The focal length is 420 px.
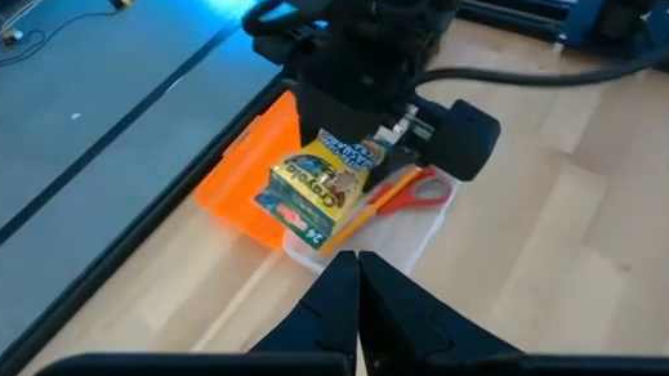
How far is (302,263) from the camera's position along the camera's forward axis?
448 mm

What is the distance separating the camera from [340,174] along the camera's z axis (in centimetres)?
33.8

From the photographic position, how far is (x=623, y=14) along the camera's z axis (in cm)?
56.2

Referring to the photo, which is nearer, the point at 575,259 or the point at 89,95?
the point at 575,259

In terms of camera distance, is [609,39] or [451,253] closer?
[451,253]

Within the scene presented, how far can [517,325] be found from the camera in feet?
1.33

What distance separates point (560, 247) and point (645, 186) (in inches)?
5.21

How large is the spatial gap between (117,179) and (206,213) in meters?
1.39

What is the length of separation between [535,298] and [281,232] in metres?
0.28

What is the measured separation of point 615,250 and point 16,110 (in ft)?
8.23

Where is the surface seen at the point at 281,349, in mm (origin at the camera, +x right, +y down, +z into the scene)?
(-8, 23, 59)

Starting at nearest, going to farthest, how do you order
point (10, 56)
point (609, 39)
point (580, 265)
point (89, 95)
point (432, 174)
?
1. point (580, 265)
2. point (432, 174)
3. point (609, 39)
4. point (89, 95)
5. point (10, 56)

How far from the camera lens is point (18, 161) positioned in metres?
1.81

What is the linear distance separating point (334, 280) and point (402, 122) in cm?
22.9

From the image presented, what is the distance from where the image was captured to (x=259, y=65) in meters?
2.04

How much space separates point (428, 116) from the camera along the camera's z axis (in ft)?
0.98

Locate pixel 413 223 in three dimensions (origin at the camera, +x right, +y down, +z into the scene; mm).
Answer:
(89, 41, 479)

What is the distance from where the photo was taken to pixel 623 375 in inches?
1.40

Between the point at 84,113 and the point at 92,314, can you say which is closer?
the point at 92,314

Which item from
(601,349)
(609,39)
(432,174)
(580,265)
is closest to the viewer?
(601,349)

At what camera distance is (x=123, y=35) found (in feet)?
7.61

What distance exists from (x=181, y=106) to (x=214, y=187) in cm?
157.2

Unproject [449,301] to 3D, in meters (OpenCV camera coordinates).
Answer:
(0.116, 0.117, 0.426)
